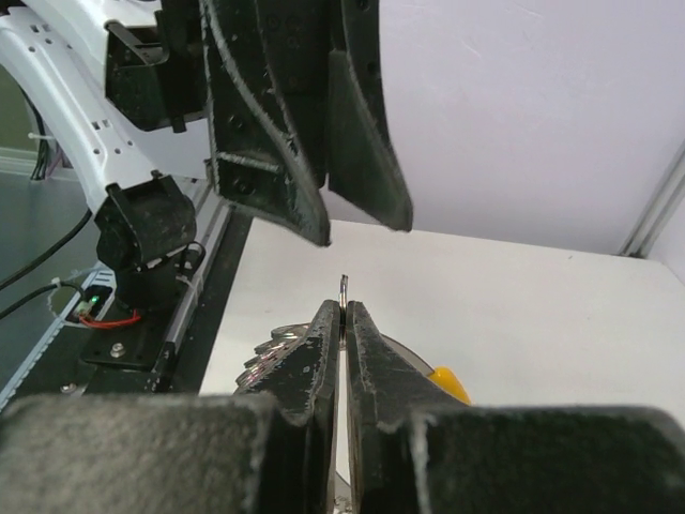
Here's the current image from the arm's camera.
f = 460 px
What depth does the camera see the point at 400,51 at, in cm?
Its depth is about 66 centimetres.
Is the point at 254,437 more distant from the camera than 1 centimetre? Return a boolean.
true
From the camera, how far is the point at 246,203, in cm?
I'd say 22 centimetres.
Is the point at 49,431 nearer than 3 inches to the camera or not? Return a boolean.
true
